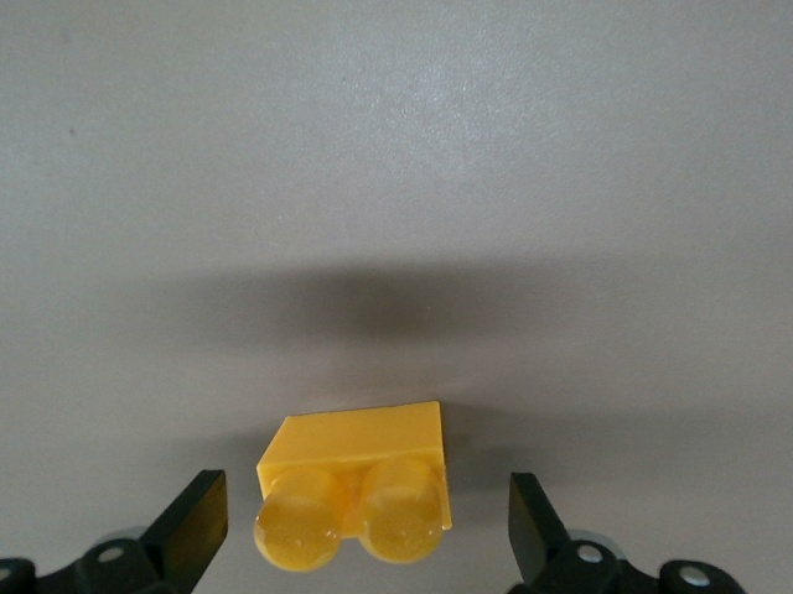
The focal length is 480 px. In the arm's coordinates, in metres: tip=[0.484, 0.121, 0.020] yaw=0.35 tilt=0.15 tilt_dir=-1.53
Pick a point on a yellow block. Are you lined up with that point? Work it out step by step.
Yellow block: at (359, 475)
Where the gripper would land: (370, 483)
Error right in the picture ≈ -0.002 m
Error up in the picture ≈ 0.009 m
Picture right, in the arm's axes = (cos(yaw), sin(yaw)) = (cos(0.35), sin(0.35)) = (0.939, 0.343)
Picture up, in the arm's axes = (-sin(yaw), cos(yaw)) = (-0.343, 0.939)
Move = error right × picture right + error up × picture up = -0.002 × (0.939, 0.343) + 0.009 × (-0.343, 0.939) = (-0.005, 0.008) m
New position = tip + move = (0.484, 0.121) + (-0.005, 0.008) = (0.479, 0.129) m
Distance to move = √((-0.005)² + 0.008²) = 0.009 m
Lined up (within 0.02 m)? 0.009 < 0.02, so yes
